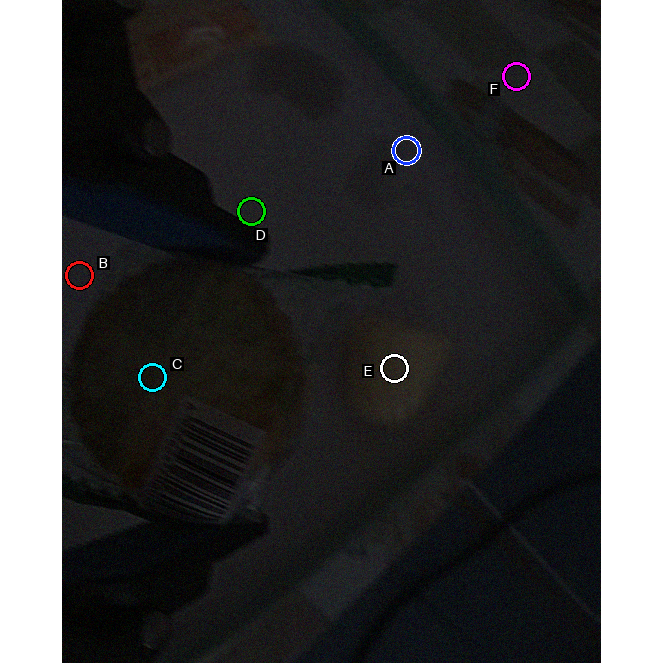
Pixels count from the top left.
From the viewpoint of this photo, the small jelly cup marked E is 18 cm away.
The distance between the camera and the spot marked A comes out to 25 cm.
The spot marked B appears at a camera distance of 20 cm.
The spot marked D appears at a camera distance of 22 cm.
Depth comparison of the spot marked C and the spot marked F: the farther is the spot marked F.
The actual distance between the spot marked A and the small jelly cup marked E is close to 12 cm.
